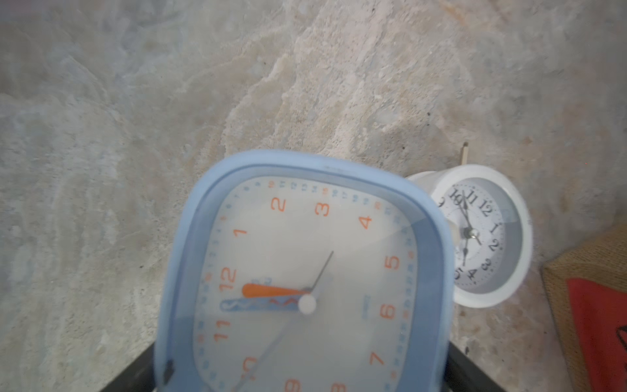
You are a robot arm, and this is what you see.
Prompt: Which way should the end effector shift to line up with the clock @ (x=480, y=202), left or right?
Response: Right, no doubt.

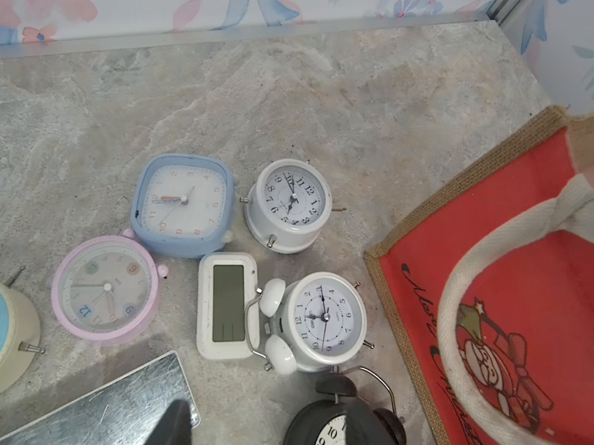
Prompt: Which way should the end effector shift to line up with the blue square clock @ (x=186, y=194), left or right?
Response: Left, no doubt.

